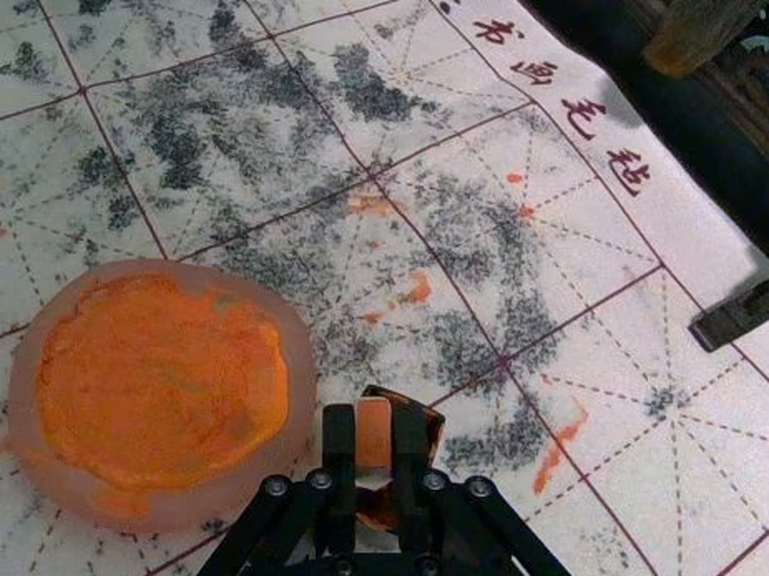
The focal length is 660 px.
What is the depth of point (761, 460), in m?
0.252
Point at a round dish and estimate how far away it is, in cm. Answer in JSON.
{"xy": [161, 387], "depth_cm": 21.5}
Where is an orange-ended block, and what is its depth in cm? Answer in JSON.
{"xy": [376, 434], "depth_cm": 15.2}
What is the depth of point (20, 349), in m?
0.224
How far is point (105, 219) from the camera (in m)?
0.271
